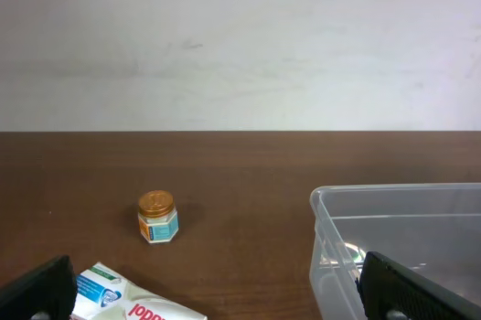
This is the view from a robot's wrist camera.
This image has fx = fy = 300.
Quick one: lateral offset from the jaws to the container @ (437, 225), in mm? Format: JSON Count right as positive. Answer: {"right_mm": 213}
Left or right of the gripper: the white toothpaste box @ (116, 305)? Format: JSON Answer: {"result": "left"}
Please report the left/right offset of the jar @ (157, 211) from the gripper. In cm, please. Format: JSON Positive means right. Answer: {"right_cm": -6.8}
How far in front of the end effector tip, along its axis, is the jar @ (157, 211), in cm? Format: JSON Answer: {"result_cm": 19.7}
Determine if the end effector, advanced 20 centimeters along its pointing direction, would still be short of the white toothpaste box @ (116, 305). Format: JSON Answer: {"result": false}
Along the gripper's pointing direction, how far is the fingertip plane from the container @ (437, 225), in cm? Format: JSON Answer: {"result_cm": 16.2}
